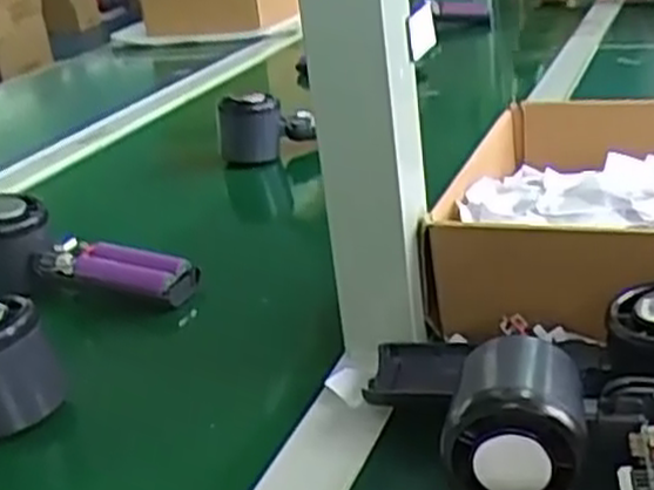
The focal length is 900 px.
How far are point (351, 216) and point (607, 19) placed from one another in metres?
0.90

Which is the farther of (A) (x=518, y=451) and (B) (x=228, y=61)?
(B) (x=228, y=61)

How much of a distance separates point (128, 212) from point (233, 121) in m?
0.15

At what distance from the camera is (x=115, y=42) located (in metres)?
1.40

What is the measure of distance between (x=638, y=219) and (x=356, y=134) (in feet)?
0.50

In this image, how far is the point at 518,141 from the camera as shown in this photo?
615mm

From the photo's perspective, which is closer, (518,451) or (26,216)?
(518,451)

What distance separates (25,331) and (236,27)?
1.02 m

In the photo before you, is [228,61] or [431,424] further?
[228,61]

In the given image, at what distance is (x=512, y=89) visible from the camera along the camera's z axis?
57.60 inches

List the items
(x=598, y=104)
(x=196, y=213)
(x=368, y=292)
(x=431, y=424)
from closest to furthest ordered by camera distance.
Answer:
(x=431, y=424) < (x=368, y=292) < (x=598, y=104) < (x=196, y=213)

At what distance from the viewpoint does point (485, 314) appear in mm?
453

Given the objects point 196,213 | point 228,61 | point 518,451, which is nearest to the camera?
point 518,451

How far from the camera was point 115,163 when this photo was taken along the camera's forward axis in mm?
886

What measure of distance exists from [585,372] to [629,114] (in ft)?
0.86

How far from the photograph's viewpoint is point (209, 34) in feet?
4.67

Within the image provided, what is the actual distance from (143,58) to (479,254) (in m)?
1.06

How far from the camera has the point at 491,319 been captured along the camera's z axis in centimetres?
45.1

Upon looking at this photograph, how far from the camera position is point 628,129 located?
1.981 feet

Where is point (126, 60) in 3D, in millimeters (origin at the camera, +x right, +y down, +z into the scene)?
(-308, -284, 1402)

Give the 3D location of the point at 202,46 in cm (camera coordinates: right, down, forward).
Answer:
(-18.9, -30.3, 138.6)

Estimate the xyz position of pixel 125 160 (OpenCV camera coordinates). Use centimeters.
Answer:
(-19.7, -8.3, 89.2)

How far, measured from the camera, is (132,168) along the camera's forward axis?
886 millimetres
